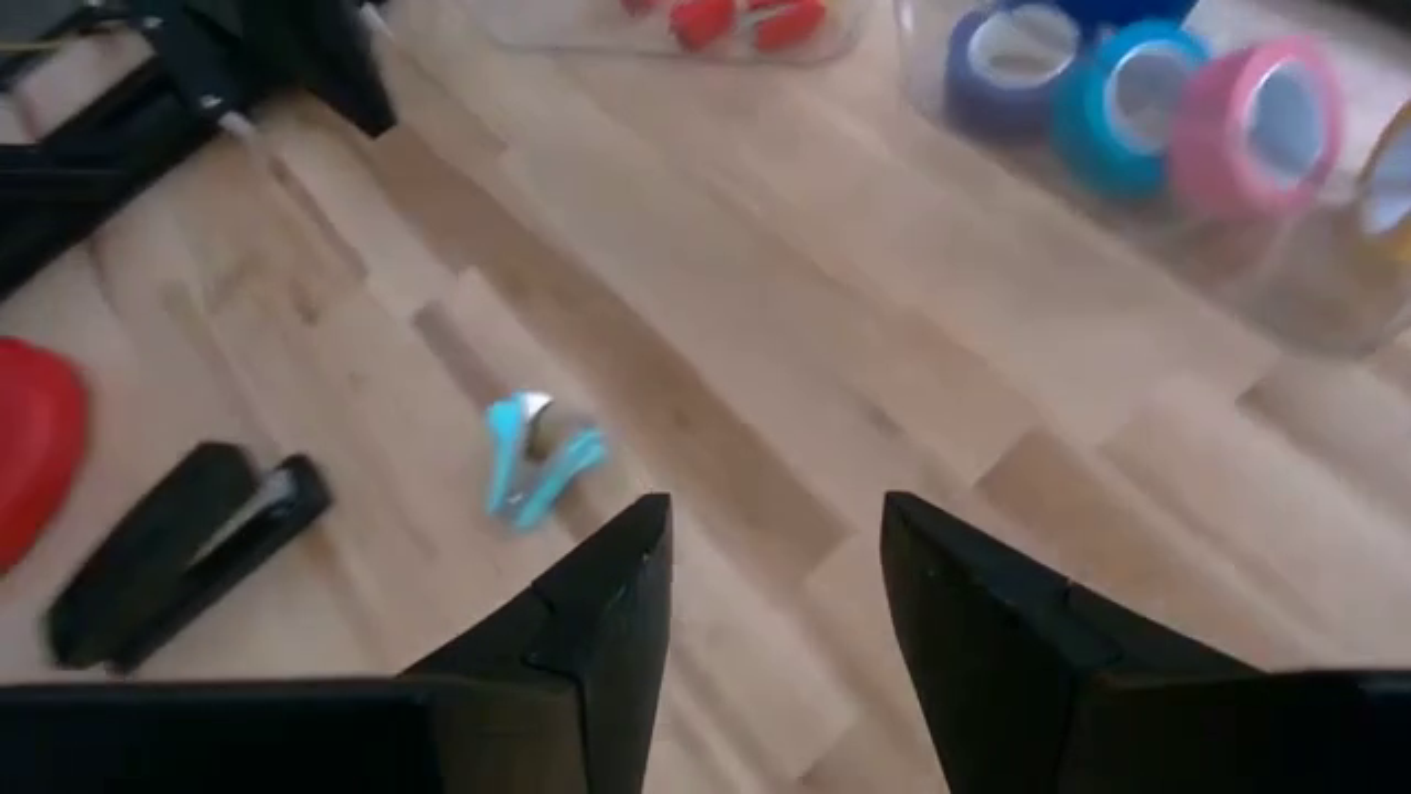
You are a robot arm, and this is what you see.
Find the true width of the teal staple remover. Give it in cm.
4.9 cm
Depth reading at the blue tape roll at x=1110, y=135 in cm?
27.7 cm
